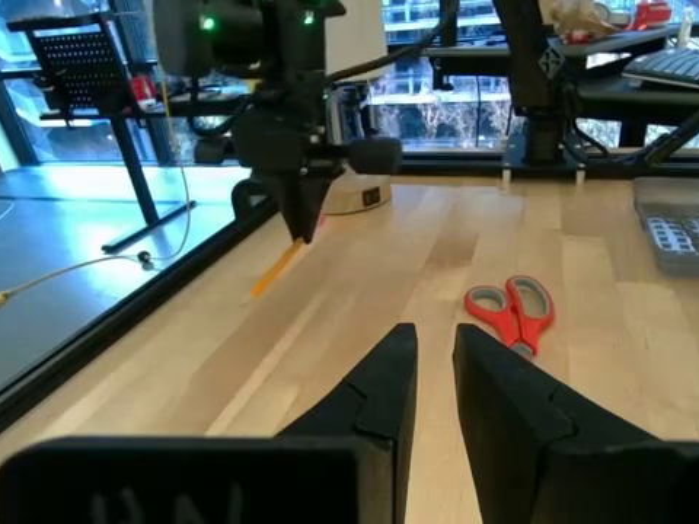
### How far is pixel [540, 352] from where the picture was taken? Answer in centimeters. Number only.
35.0

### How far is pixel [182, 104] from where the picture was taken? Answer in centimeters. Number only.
212.9

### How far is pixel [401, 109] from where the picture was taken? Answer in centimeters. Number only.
284.6

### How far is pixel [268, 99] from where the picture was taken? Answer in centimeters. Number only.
38.5

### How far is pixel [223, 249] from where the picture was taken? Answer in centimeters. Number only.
57.7

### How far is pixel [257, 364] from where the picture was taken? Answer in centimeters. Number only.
38.2

